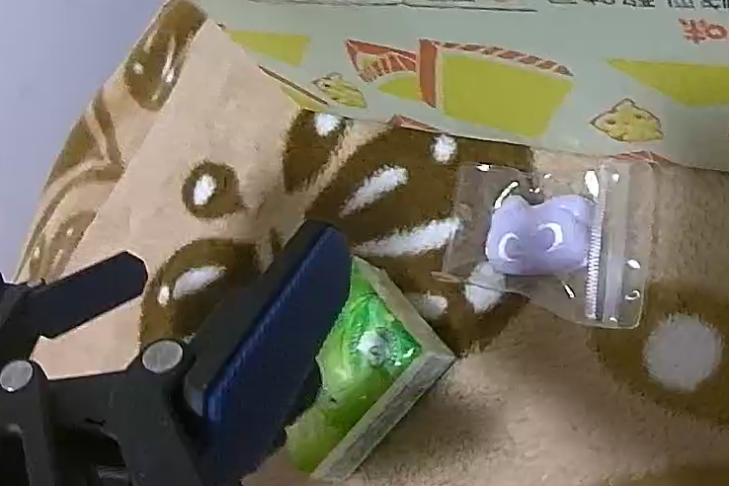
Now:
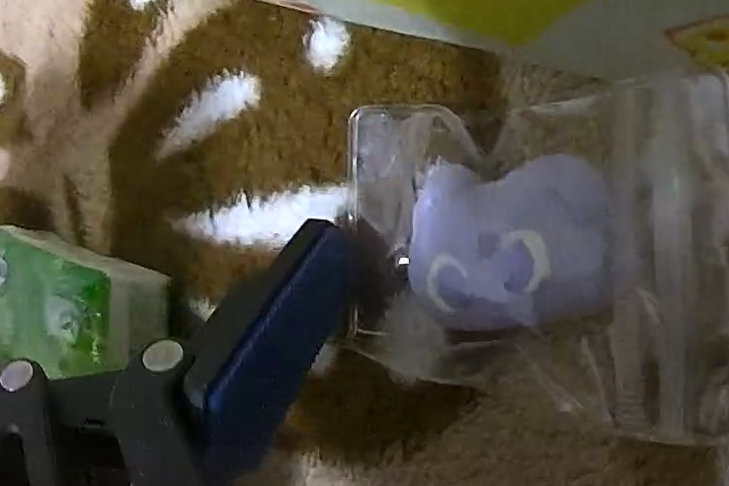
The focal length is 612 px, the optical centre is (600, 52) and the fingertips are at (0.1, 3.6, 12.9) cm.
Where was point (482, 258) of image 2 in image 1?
[529, 234]
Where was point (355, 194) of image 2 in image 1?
[461, 221]
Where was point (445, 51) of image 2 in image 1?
[504, 147]
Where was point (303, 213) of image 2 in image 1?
[433, 234]
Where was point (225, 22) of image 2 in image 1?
[383, 140]
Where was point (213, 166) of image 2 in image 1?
[378, 216]
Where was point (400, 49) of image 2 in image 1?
[481, 148]
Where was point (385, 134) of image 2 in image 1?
[474, 190]
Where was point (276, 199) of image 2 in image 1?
[417, 229]
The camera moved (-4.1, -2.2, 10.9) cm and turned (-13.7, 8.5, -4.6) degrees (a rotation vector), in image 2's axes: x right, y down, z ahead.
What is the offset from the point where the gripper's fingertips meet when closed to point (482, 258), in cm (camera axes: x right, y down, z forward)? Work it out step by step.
In image 1: (529, 234)
Lens distortion: small
With the camera's turn undone = (529, 234) rotated by (13.7, -8.5, 4.6) degrees = (431, 76)
Shift in y = 76 − 258 = -182 px
Pixels from centre = 76 − 52 = 24 px
Depth = (focal length × move down − pixels from centre × move ahead) / shift = (612 × (-2.2) − 24 × 10.9) / (-182) = (-1346.4 − 261.6) / (-182) = -1608 / (-182) = 8.8 cm
Right of the camera ≈ -1.8 cm
Down from the camera ≈ 3.2 cm
From the fingertips = (right, down, depth) − fingertips = (-1.8, 3.2, 8.8) − (0.1, 3.6, 12.9) = (-1.9, -0.4, -4.1) cm
If I closed now, would that point be between the fingertips? maybe
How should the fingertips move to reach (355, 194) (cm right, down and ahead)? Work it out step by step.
In image 1: (461, 221)
Lens distortion: significant, but it mostly cancels in the depth
With the camera's turn undone = (461, 221) rotated by (13.7, -8.5, 4.6) degrees = (360, 59)
Shift in y = 59 − 194 = -135 px
Pixels from centre = 59 − 52 = 7 px
Depth = (focal length × move down − pixels from centre × move ahead) / shift = (612 × (-2.2) − 7 × 10.9) / (-135) = (-1346.4 − 76.3) / (-135) = -1422.7 / (-135) = 10.5 cm
Right of the camera ≈ -4.6 cm
Down from the camera ≈ 2.7 cm
From the fingertips = (right, down, depth) − fingertips = (-4.6, 2.7, 10.5) − (0.1, 3.6, 12.9) = (-4.7, -0.9, -2.4) cm
If I closed now, would that point be between the fingertips? maybe
